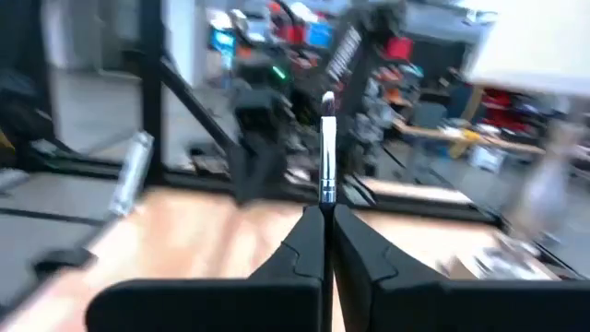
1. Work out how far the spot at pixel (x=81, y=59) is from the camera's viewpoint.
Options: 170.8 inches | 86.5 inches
170.8 inches
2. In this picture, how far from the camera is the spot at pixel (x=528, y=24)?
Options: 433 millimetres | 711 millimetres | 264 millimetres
264 millimetres
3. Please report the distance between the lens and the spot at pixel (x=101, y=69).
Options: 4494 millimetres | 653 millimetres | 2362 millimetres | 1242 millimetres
4494 millimetres
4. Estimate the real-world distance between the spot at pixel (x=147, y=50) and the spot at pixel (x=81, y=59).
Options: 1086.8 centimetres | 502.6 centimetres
502.6 centimetres
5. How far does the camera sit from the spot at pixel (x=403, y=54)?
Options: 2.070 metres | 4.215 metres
2.070 metres
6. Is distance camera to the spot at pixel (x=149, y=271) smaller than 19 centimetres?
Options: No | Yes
No
